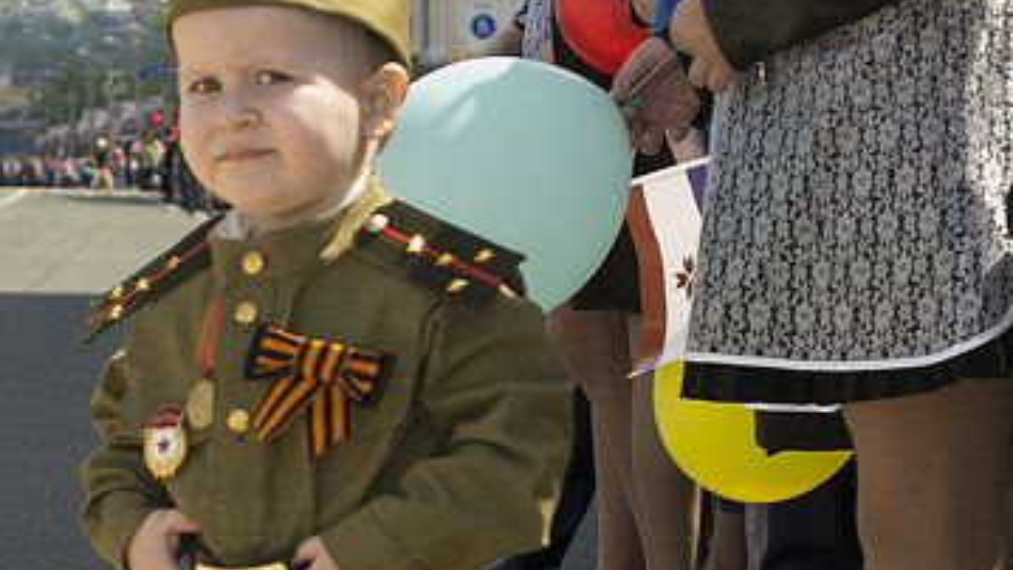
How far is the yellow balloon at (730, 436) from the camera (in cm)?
583.2
